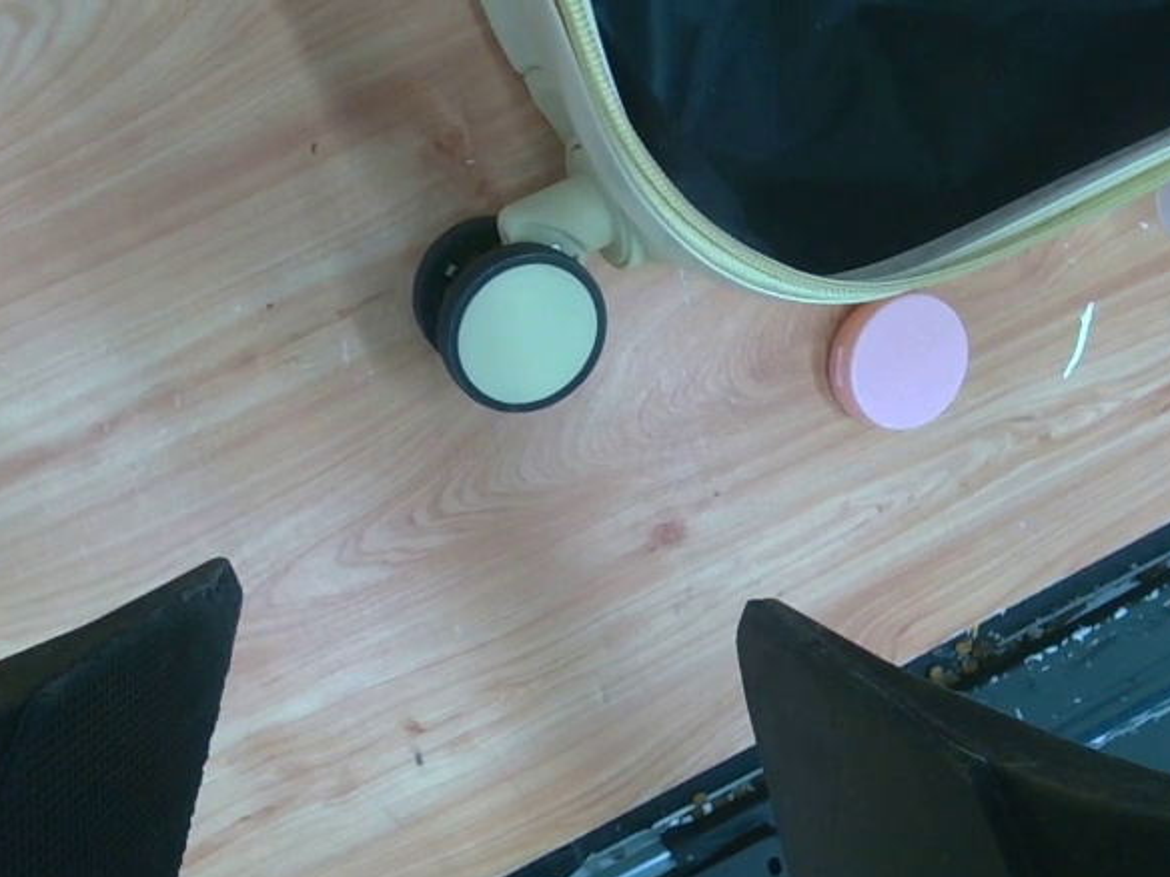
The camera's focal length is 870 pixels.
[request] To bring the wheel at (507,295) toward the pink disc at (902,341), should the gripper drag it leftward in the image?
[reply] No
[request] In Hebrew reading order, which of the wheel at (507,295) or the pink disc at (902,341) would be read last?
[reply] The wheel
